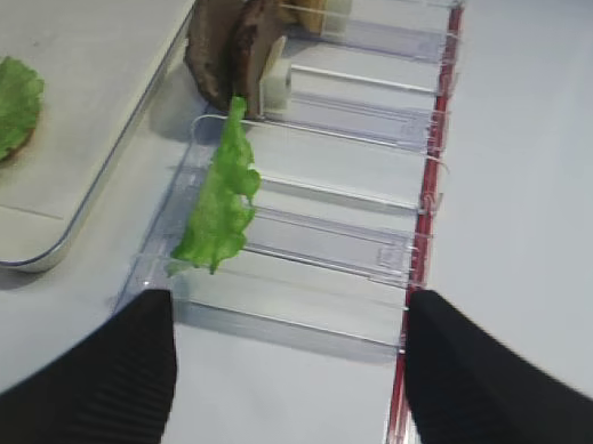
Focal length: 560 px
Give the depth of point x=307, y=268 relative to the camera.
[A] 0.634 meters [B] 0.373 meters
B
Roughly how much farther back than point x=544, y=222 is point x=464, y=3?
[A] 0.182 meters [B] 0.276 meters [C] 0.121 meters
C
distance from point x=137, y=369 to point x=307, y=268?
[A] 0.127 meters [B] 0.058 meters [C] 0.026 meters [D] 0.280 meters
D
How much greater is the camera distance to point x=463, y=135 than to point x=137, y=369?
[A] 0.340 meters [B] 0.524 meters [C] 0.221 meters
A
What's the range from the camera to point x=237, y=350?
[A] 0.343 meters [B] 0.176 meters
A
